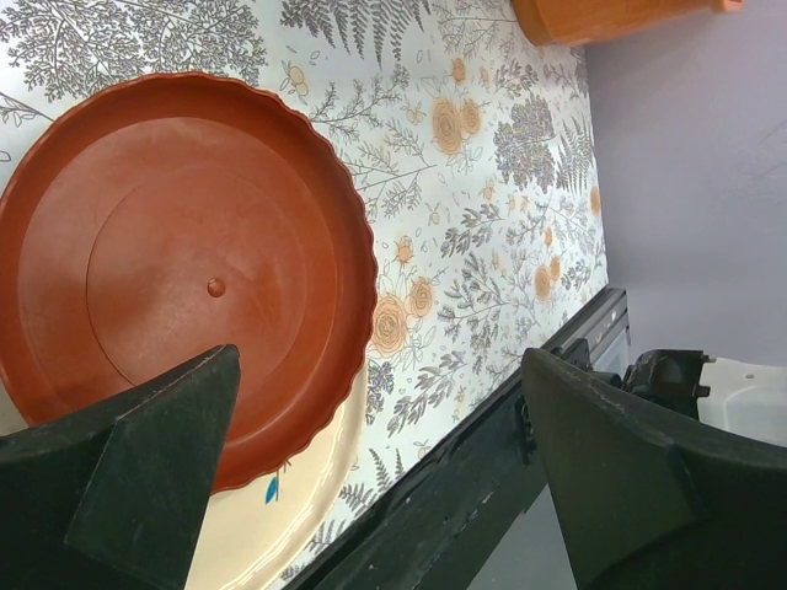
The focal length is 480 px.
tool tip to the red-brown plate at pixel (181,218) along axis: 0.074 m.
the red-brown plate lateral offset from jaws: Left by 0.085 m.
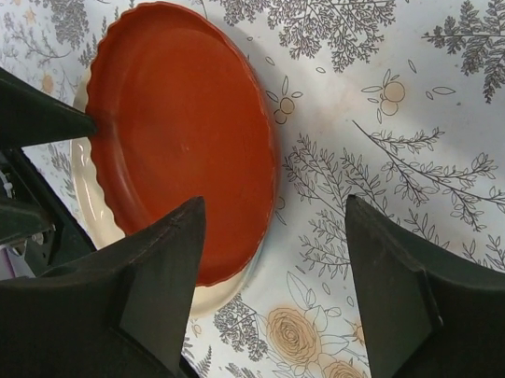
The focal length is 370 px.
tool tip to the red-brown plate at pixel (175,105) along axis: 0.098 m.
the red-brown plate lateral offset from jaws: Left by 0.066 m.
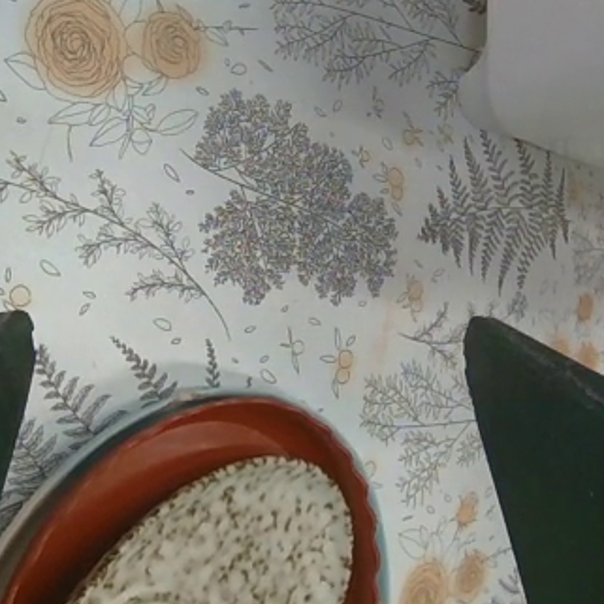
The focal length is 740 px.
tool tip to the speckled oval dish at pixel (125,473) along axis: 0.020 m.
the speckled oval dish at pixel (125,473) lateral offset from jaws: Left by 0.043 m.
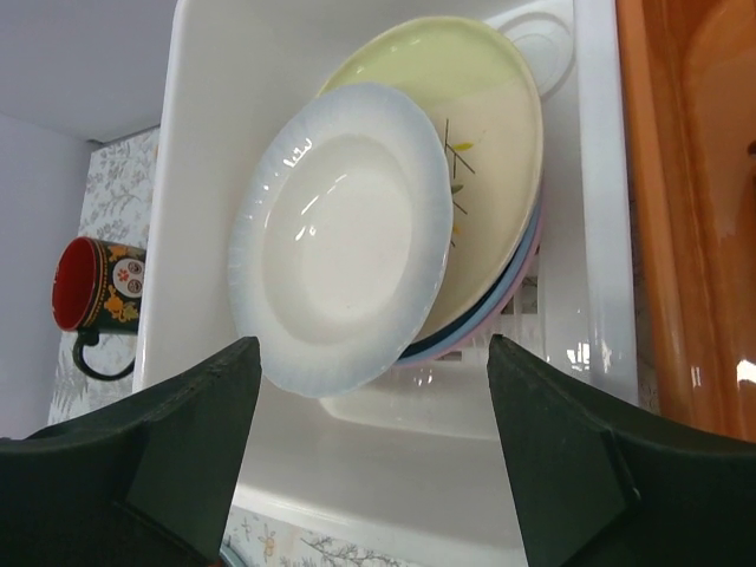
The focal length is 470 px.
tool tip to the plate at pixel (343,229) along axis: 0.134 m.
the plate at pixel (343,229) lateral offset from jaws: Left by 0.021 m.
